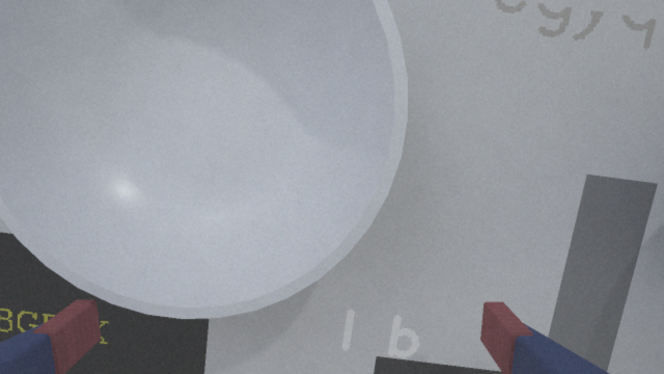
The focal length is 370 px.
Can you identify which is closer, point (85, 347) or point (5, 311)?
point (85, 347)

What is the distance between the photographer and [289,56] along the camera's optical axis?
0.108m

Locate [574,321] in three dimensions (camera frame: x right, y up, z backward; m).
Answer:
(0.082, -0.045, -0.125)

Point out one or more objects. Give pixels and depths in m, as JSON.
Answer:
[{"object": "bowl", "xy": [197, 143], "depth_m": 0.112}]

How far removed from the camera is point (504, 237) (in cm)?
12.0

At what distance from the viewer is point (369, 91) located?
0.093 m

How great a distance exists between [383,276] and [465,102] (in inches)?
2.41

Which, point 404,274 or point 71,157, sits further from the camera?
point 404,274

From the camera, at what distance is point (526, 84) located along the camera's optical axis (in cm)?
11.3

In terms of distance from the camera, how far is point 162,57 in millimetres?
108

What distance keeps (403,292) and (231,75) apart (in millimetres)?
87

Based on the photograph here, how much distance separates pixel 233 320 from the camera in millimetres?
125

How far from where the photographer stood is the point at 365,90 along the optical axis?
0.310 feet

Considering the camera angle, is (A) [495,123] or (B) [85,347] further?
(A) [495,123]

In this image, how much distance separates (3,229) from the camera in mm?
121

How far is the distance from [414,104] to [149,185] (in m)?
0.084

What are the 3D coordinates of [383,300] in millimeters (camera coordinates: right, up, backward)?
(17, -38, -124)
